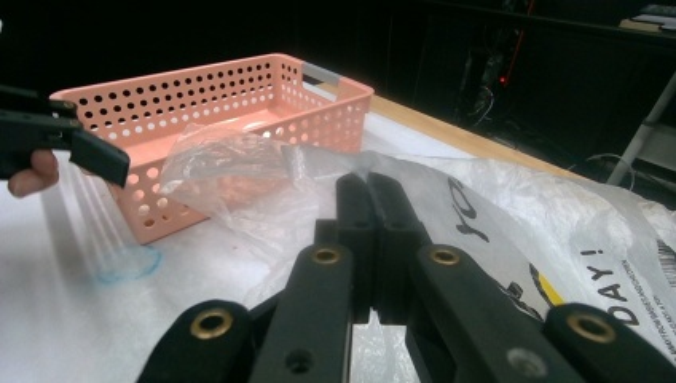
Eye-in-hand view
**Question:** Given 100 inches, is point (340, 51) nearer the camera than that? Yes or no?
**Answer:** Yes.

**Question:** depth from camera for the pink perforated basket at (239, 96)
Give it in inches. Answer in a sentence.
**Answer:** The pink perforated basket at (239, 96) has a depth from the camera of 20.0 inches.

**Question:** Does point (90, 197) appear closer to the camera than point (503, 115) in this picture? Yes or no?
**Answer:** Yes.

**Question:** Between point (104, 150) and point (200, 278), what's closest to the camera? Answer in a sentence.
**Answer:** When point (104, 150) and point (200, 278) are compared by distance to the camera, the closer is point (104, 150).

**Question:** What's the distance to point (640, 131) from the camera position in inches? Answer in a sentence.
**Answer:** Point (640, 131) has a depth from the camera of 51.1 inches.

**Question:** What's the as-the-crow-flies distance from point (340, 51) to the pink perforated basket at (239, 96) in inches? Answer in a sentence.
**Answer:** The 3D distance between point (340, 51) and the pink perforated basket at (239, 96) comes to 37.8 inches.

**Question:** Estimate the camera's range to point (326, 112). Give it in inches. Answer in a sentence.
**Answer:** In this image, the depth of point (326, 112) is roughly 14.4 inches.

